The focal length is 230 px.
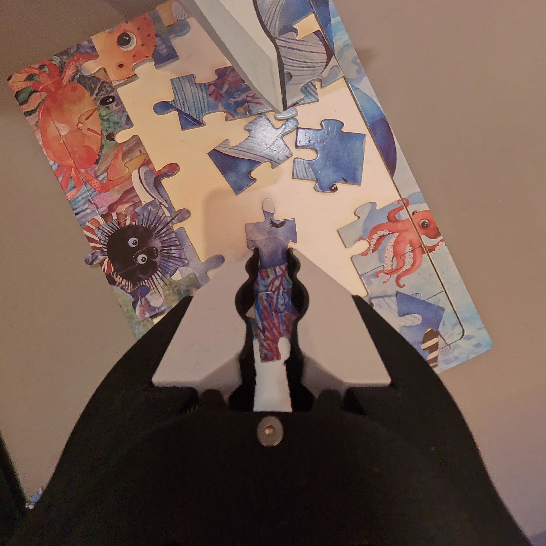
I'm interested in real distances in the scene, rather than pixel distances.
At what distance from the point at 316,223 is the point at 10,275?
0.212m

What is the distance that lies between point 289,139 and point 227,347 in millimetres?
143

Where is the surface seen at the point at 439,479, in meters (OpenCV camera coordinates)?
(0.031, 0.039, 0.043)

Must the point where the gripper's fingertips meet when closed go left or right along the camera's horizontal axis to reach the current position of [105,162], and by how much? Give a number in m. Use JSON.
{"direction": "left", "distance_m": 0.114}

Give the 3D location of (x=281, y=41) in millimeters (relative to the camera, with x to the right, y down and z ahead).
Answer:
(6, -155, 153)

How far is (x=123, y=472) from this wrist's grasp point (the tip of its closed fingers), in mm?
124

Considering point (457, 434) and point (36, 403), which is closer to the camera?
point (457, 434)

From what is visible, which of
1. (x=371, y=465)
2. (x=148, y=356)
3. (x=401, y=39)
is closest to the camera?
(x=371, y=465)

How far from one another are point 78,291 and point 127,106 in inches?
5.09

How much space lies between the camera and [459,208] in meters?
0.155

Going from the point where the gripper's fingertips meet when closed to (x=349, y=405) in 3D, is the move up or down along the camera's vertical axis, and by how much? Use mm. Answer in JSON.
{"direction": "down", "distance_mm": 51}

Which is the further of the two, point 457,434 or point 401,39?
point 401,39

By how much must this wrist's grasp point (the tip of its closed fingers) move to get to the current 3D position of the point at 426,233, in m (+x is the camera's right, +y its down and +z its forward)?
(0.104, -0.012, 0.003)

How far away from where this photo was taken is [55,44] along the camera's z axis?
15.4 cm

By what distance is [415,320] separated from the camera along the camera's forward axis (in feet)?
0.505

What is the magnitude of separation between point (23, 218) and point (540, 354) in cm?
36.3

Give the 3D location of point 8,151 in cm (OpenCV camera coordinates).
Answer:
(-17.9, -8.2, 15.5)

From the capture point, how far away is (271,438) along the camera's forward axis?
5.2cm

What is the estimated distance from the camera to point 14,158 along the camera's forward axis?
0.508ft

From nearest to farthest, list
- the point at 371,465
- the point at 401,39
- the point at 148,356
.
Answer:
1. the point at 371,465
2. the point at 148,356
3. the point at 401,39

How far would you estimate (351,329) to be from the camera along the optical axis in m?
0.079

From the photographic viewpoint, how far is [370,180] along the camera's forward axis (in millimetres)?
155

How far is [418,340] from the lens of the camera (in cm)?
15.5

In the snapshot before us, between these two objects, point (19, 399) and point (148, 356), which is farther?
point (19, 399)

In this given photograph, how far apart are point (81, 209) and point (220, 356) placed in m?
0.159

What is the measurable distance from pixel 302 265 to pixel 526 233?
6.41 inches

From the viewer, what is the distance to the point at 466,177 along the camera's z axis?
0.155 m
